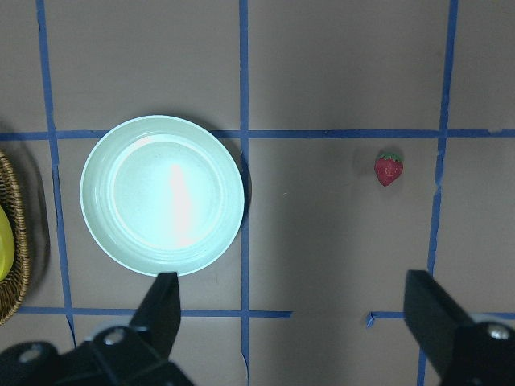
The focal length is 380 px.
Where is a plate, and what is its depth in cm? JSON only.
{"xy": [162, 186], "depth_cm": 46.7}
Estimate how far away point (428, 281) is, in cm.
13.4
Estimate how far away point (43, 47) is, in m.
0.45
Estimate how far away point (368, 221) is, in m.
0.47
